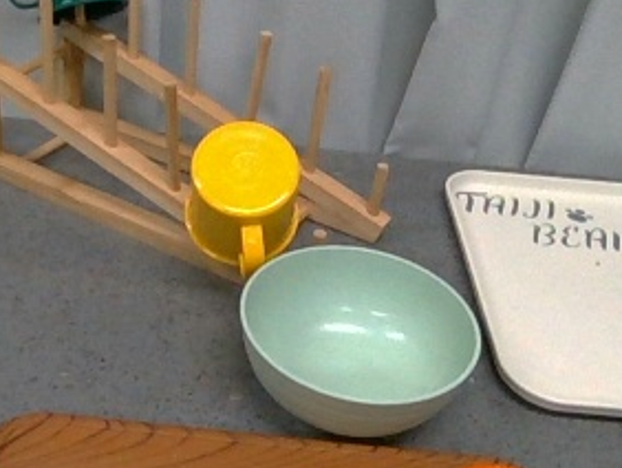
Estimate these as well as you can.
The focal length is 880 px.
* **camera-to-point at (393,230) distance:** 71.5 cm
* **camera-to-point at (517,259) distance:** 70.3 cm
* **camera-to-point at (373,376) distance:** 55.7 cm
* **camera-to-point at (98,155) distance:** 63.4 cm
